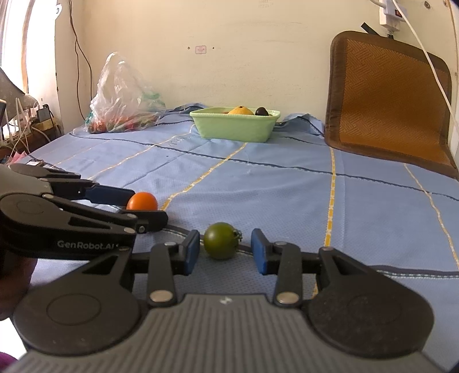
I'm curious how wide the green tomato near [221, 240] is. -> That'd be about 0.024m.
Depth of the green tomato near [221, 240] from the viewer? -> Around 0.138m.
